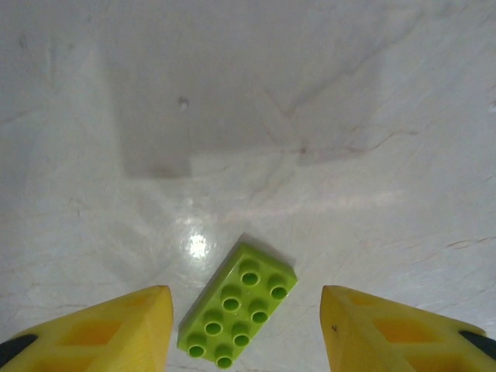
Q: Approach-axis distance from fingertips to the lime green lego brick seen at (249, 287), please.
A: 1.4 in
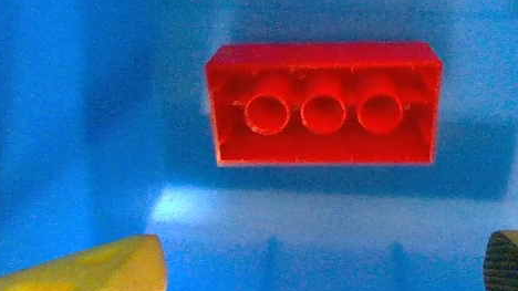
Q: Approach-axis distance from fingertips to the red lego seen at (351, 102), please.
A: 1.6 in
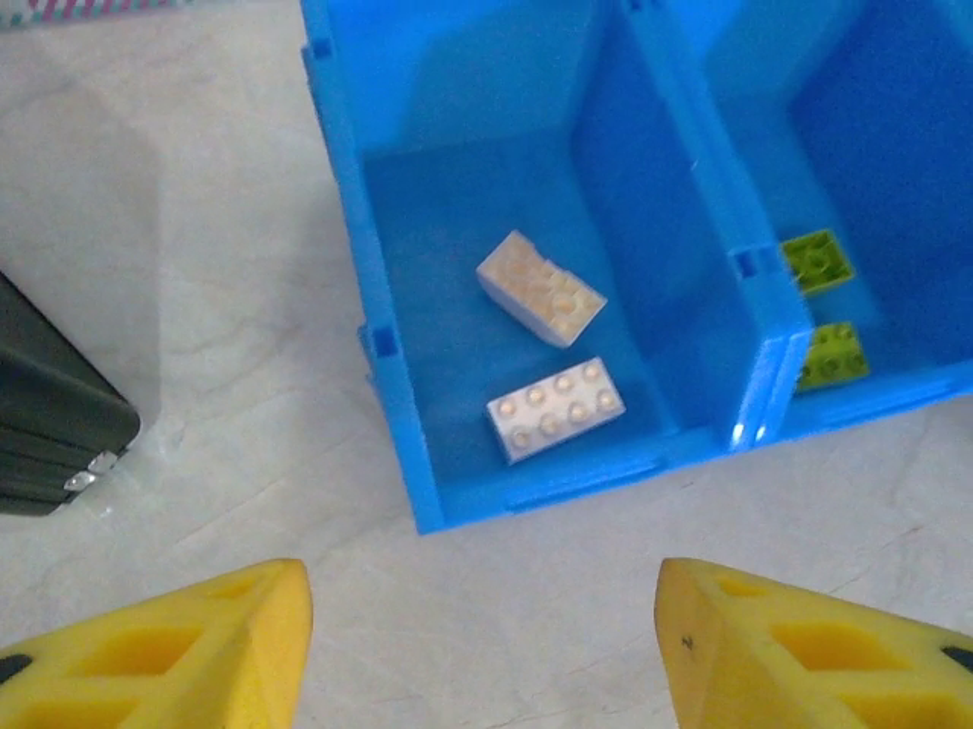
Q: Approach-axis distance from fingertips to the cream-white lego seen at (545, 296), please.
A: 9.1 in
